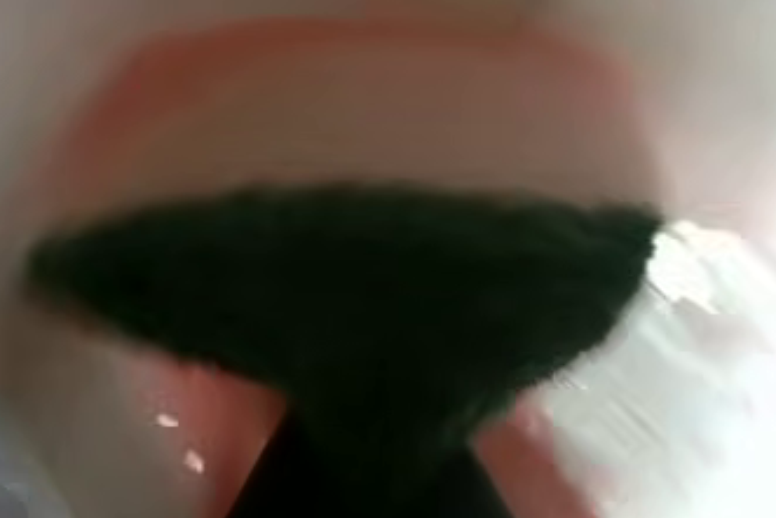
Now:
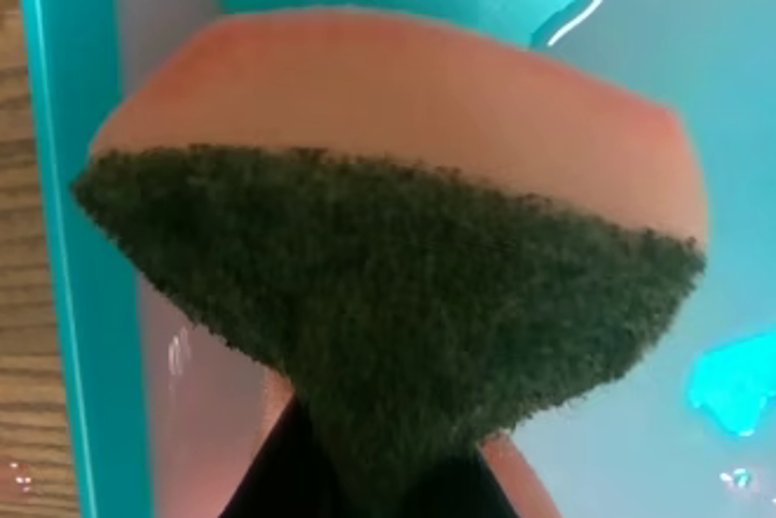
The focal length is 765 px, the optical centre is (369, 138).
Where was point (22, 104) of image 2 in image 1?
out of view
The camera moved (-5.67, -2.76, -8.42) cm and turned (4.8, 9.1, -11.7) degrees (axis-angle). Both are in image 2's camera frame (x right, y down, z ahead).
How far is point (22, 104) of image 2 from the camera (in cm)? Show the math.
In image 1: out of view, so can't triangulate
Depth by eye ≈ 16.2 cm
